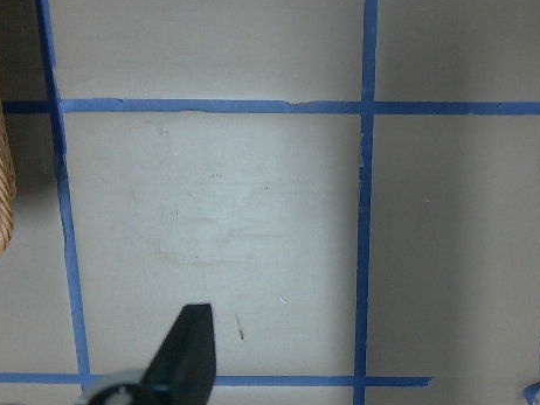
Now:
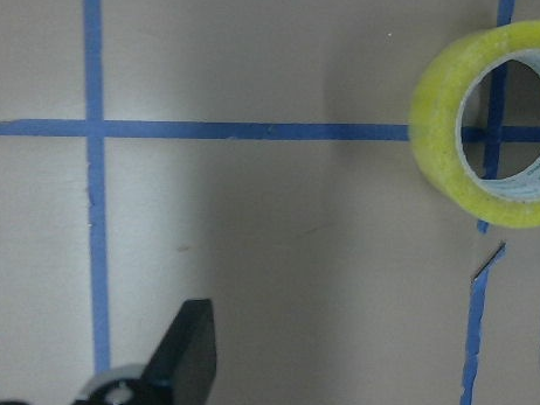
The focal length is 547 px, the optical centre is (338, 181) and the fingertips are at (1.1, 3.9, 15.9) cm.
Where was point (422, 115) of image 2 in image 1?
out of view
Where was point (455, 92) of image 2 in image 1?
out of view
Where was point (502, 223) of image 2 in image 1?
out of view
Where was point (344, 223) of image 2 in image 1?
out of view
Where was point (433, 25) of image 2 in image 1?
out of view
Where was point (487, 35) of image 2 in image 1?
out of view
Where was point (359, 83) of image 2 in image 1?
out of view
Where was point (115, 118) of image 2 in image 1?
[383, 100]
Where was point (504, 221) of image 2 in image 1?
out of view
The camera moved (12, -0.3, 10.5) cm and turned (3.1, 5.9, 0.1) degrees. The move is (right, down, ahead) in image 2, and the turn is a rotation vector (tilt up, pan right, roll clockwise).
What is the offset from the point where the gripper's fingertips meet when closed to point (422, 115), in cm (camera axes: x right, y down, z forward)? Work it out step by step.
Match in image 1: out of view, so can't triangulate
Depth by eye ≈ 30.2 cm
Right of the camera = (x − centre x) × depth ÷ focal length = (422 − 338) × 30.2 ÷ 547 = 4.6 cm
Down from the camera = (y − centre y) × depth ÷ focal length = (115 − 181) × 30.2 ÷ 547 = -3.6 cm
Offset = (right, down, depth) − fingertips = (4.6, -3.6, 30.2) − (1.1, 3.9, 15.9) = (3.5, -7.5, 14.3) cm
Between the fingers? no
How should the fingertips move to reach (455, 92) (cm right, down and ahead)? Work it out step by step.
Match in image 1: out of view, so can't triangulate
Depth by eye ≈ 28.3 cm
Right of the camera = (x − centre x) × depth ÷ focal length = (455 − 338) × 28.3 ÷ 547 = 6.1 cm
Down from the camera = (y − centre y) × depth ÷ focal length = (92 − 181) × 28.3 ÷ 547 = -4.6 cm
Offset = (right, down, depth) − fingertips = (6.1, -4.6, 28.3) − (1.1, 3.9, 15.9) = (5.0, -8.5, 12.4) cm
Between the fingers? no
